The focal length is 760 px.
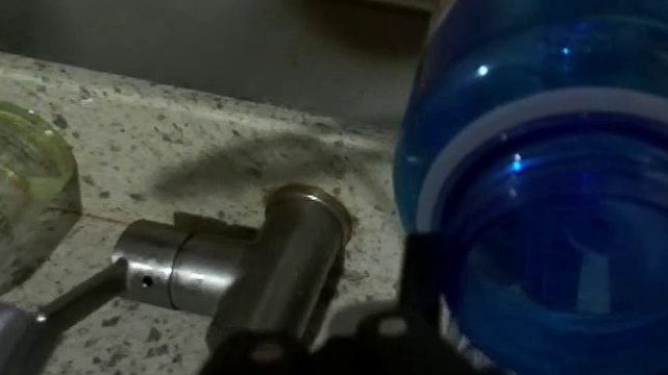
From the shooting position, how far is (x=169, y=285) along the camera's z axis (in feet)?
1.499

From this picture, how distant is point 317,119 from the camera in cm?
46.1

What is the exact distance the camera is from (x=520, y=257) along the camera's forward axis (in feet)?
0.495

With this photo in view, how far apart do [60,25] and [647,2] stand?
0.463 m

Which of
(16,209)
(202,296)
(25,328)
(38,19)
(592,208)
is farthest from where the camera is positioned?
(38,19)

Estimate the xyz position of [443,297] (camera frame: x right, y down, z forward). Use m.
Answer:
(0.023, 0.023, 0.157)

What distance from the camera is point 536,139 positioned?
143mm

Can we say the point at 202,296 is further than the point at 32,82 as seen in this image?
No

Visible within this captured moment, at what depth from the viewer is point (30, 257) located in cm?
52.4

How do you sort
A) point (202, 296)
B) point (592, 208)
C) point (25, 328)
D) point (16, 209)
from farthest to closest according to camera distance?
1. point (16, 209)
2. point (202, 296)
3. point (25, 328)
4. point (592, 208)

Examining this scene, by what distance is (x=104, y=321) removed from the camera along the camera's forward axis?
0.509 m

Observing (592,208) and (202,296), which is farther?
(202,296)

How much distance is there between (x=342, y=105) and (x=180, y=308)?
15.2 centimetres

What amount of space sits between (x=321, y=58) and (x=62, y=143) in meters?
0.174

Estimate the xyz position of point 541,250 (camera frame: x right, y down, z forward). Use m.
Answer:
(0.041, 0.013, 0.149)

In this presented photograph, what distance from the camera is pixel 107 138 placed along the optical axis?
0.511m

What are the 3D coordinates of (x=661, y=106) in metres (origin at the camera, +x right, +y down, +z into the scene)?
(0.062, -0.015, 0.137)

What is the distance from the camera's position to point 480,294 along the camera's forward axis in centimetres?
15.7

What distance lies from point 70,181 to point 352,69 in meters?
0.204

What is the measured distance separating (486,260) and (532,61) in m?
0.041

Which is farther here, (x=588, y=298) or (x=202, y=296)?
(x=202, y=296)

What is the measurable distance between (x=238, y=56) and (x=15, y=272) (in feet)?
0.634

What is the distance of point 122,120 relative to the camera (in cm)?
49.6
